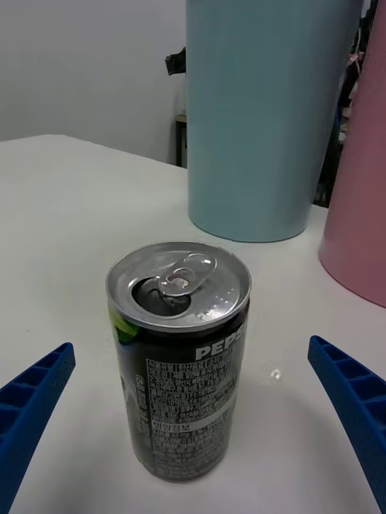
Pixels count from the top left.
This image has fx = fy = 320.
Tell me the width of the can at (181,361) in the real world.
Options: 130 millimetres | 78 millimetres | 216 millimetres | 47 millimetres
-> 47 millimetres
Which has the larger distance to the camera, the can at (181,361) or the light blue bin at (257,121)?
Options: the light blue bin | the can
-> the light blue bin
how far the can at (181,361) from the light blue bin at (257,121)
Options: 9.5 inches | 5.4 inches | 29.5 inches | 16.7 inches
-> 9.5 inches
